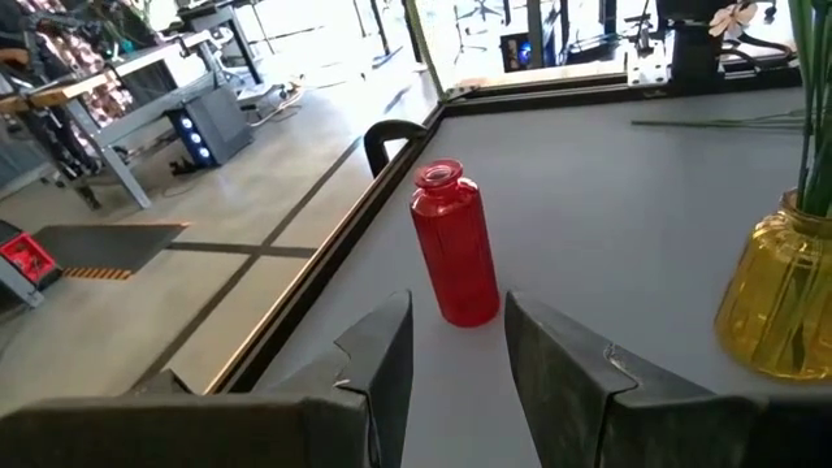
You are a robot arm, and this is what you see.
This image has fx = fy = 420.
The span of the red vase seen at (446, 202) from edge to edge is 0.049 metres.
The red vase seen at (446, 202) sits 0.289 metres from the camera.
The distance from the camera to the yellow vase seen at (772, 325) is 0.245 metres.
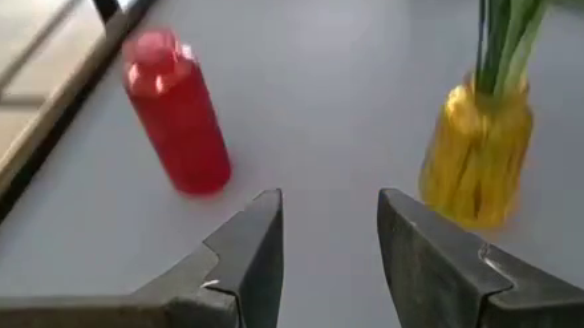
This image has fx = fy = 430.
The yellow vase seen at (482, 129) sits 0.257 metres from the camera.
The distance from the camera to the red vase seen at (163, 79) is 0.276 metres.
